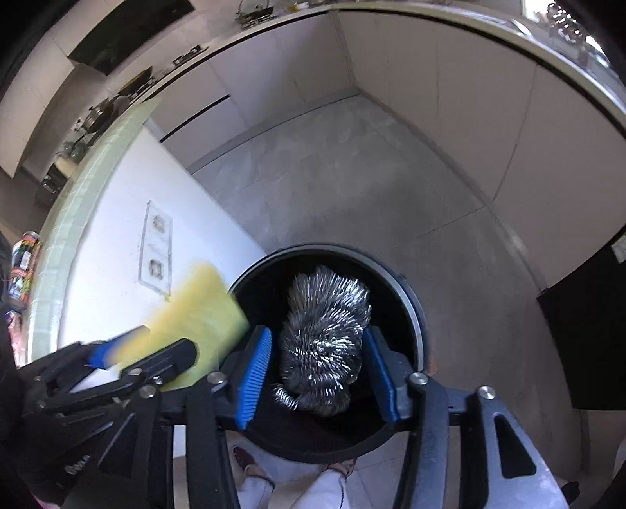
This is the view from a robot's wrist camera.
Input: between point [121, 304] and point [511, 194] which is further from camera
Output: Point [511, 194] is deeper.
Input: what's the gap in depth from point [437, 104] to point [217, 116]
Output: The gap is 555 millimetres.
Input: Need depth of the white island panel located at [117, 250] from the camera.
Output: 275 millimetres, roughly.
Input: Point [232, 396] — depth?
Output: Somewhere near 69 millimetres.
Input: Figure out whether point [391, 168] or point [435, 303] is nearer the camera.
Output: That's point [435, 303].
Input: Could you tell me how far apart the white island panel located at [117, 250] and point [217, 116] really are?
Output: approx 1557 millimetres
